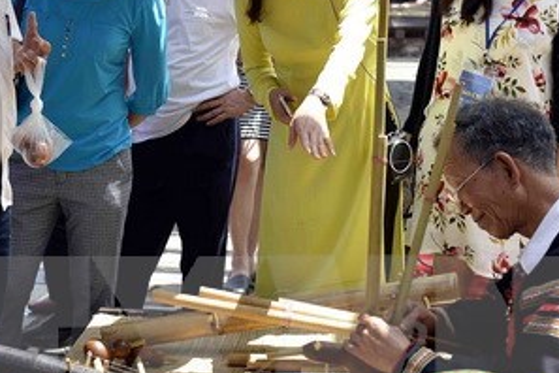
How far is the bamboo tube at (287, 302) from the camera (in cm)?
387.1
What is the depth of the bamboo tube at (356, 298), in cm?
403.9
